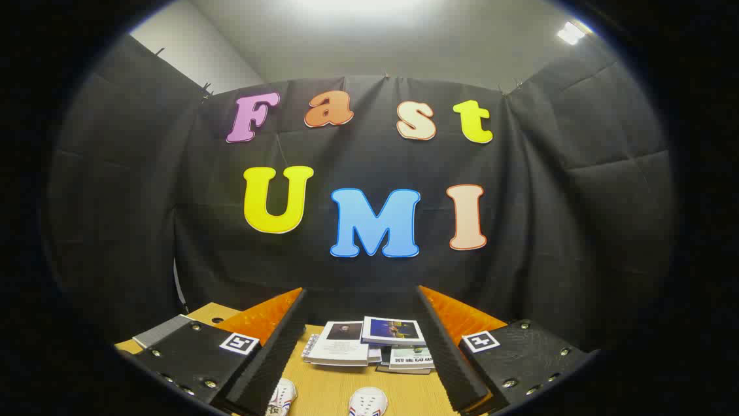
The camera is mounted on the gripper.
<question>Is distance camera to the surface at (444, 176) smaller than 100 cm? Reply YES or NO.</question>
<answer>YES</answer>
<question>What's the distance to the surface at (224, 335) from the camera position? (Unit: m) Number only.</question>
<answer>0.062</answer>
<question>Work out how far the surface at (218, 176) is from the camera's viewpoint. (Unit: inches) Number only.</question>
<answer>35.2</answer>
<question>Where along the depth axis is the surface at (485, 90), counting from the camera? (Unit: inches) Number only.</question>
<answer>32.9</answer>
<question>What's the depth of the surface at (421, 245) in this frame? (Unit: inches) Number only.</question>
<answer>31.3</answer>
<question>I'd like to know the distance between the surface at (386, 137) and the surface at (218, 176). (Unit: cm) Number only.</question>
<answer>85.9</answer>
